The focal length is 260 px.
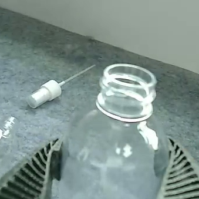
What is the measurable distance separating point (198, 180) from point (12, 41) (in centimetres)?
42.7

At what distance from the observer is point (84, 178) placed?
0.323ft

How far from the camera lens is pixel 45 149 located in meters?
0.106

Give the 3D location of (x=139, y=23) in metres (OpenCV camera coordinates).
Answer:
(0.070, -0.132, 0.459)

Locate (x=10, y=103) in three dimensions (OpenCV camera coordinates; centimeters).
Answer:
(-10.9, 0.5, 32.7)

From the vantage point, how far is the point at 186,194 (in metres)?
0.088

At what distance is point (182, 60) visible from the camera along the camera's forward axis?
454 mm

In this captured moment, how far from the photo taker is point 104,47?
19.32 inches

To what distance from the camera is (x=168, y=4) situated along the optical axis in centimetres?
42.2

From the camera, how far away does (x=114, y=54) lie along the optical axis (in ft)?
1.547

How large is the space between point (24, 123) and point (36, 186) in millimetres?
222

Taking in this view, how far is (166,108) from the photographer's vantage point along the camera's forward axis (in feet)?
1.194

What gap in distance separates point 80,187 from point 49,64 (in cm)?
33.1

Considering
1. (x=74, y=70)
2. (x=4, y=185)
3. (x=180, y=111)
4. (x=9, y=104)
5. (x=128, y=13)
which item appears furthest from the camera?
(x=128, y=13)

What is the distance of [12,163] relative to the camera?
0.256m

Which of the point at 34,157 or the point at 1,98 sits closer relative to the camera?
the point at 34,157

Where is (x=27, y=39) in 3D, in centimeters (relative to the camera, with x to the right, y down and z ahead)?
(-12.9, -10.7, 47.2)

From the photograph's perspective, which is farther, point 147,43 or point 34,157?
point 147,43

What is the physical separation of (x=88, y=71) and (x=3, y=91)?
13.3 centimetres

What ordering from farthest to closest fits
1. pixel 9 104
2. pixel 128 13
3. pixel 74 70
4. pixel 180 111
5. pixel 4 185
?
pixel 128 13 > pixel 74 70 > pixel 180 111 > pixel 9 104 > pixel 4 185

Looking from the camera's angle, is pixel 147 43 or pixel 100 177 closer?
pixel 100 177

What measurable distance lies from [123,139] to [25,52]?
1.247 feet
